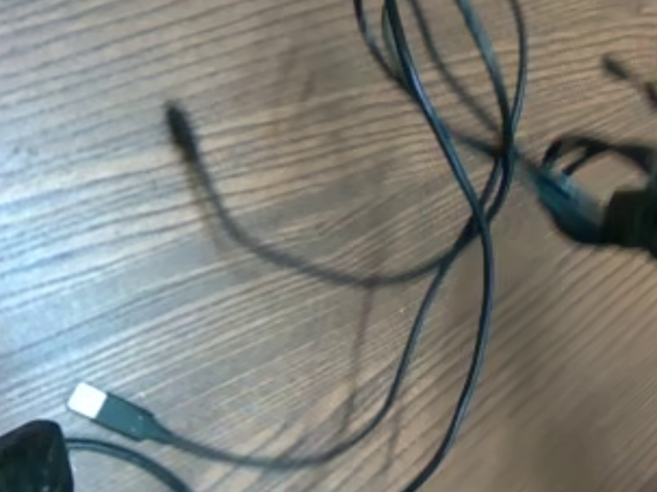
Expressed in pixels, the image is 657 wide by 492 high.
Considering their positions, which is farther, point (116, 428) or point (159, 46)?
point (159, 46)

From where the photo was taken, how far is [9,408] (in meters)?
0.34

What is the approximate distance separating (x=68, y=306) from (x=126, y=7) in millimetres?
163

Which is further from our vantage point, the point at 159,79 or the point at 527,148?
the point at 527,148

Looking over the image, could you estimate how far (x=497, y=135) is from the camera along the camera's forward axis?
1.627 ft

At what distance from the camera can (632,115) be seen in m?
0.57

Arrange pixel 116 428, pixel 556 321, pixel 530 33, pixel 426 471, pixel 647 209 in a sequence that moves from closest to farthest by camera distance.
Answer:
pixel 647 209 → pixel 116 428 → pixel 426 471 → pixel 556 321 → pixel 530 33

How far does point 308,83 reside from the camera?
43.4 centimetres

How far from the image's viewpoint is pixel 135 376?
363 millimetres

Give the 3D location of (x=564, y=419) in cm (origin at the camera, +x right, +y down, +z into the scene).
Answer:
(16.5, 12.1, 47.8)

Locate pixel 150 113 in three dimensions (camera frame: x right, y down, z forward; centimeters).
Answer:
(-9.3, -7.1, 38.9)

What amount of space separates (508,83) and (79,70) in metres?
0.29

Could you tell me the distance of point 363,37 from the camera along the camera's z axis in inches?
18.06

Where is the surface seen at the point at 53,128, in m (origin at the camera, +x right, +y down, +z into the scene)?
(-0.134, -0.058, 0.366)

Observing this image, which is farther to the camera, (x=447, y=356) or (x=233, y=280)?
(x=447, y=356)

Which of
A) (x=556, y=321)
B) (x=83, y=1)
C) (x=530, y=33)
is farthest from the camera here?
(x=530, y=33)

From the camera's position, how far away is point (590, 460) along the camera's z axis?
1.583ft

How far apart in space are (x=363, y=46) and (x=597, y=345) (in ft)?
0.90

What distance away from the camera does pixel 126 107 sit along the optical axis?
38.4 cm

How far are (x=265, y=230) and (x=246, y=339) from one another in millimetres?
61

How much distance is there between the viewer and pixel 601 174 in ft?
1.78

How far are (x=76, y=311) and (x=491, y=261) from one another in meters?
0.26

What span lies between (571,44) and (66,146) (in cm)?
39.3
